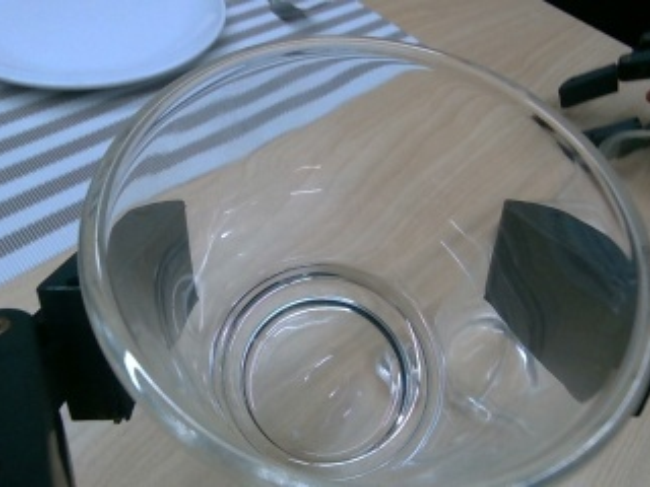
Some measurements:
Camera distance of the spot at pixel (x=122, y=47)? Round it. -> 0.31 m
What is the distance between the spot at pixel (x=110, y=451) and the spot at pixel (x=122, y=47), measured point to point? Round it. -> 0.27 m
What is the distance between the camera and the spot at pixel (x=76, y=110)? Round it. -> 0.28 m
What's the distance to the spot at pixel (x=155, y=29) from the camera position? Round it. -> 0.33 m
